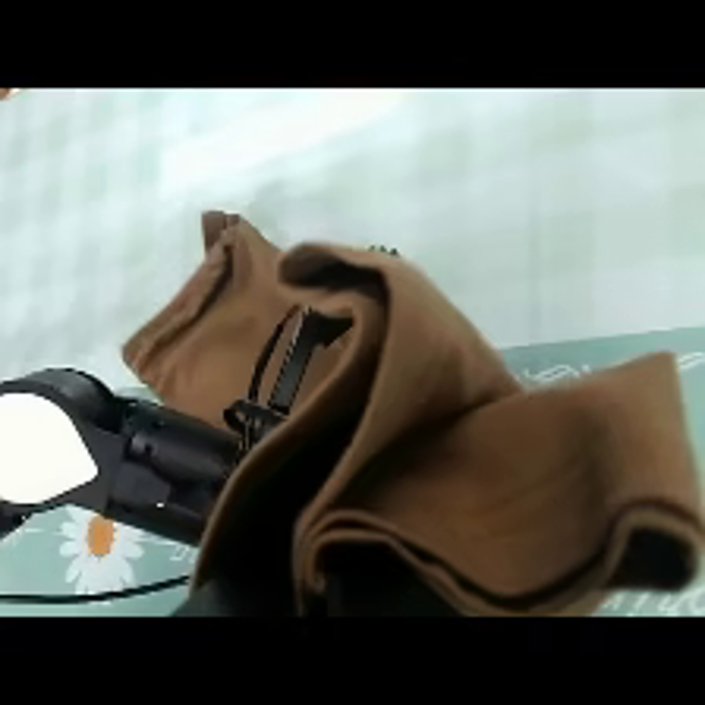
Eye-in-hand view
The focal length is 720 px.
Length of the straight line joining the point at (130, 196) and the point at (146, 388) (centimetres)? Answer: approx. 19.6 cm
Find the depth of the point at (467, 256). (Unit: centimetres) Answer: approx. 46.3 cm
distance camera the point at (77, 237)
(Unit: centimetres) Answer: approx. 73.0 cm
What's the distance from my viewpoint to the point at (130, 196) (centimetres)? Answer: approx. 68.9 cm
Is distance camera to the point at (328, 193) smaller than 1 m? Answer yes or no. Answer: yes
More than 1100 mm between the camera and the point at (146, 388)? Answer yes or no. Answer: no
